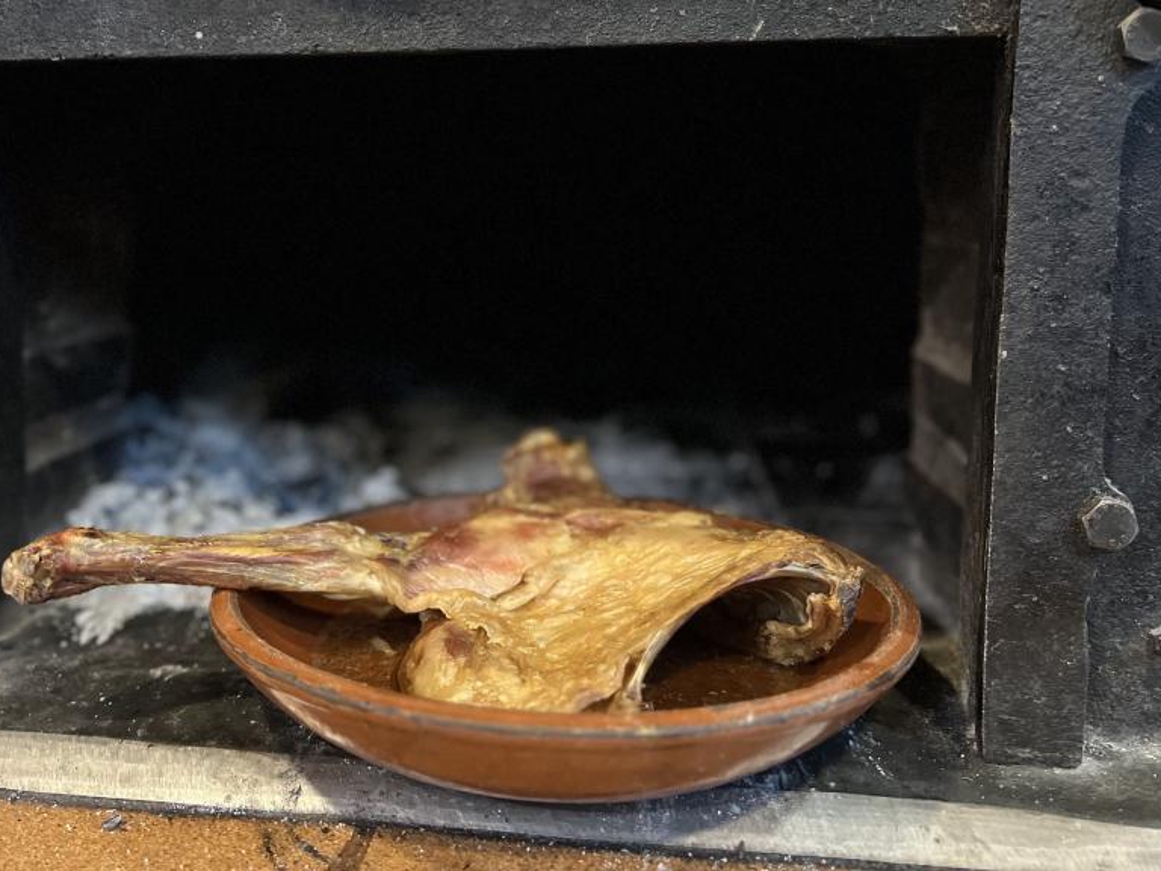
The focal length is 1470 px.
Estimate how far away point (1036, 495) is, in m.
0.658
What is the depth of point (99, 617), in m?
0.823
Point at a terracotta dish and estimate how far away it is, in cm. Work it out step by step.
Location: (538, 744)
Endpoints: (247, 676), (866, 706)
Size in the image = √((866 - 247)² + (706 - 676)²) = 620 px
Physical size ≈ 25.0 cm
Depth = focal length × physical size / size in the image = 1470 × 25.0 / 620 = 59.3 cm
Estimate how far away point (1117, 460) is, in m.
0.672
